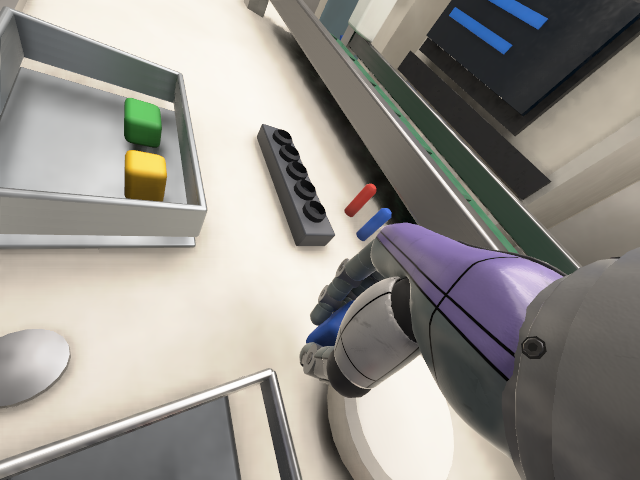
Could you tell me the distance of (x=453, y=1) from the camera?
1331mm

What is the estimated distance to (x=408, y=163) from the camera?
0.370m

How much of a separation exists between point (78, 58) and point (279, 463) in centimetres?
39.4

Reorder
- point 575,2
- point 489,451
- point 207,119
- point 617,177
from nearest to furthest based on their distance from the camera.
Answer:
point 489,451 → point 207,119 → point 575,2 → point 617,177

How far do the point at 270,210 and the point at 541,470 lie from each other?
0.314 m

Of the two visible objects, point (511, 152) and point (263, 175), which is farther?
point (511, 152)

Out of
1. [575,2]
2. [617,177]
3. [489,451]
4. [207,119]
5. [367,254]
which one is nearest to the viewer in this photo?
[367,254]

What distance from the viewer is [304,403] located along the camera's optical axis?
0.210m

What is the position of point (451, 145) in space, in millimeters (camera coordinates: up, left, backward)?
(280, -390, -726)

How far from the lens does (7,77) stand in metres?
0.207

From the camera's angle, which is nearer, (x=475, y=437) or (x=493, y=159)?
(x=475, y=437)

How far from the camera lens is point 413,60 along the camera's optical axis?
5.182 ft

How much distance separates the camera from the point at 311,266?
12.06 inches

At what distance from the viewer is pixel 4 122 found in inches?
8.22

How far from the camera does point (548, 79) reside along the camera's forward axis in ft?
3.372

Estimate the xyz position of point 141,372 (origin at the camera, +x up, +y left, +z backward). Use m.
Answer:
(-0.090, 0.122, -0.167)

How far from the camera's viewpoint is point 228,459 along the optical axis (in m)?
0.154

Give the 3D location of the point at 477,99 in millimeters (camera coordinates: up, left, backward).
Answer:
(734, -823, -1280)

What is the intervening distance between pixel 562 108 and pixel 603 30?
10.51 inches

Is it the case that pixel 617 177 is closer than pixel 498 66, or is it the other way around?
pixel 498 66

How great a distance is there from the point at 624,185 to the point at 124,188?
2512mm

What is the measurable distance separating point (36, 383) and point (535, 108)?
1.623 metres

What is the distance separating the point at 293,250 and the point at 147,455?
21.0cm
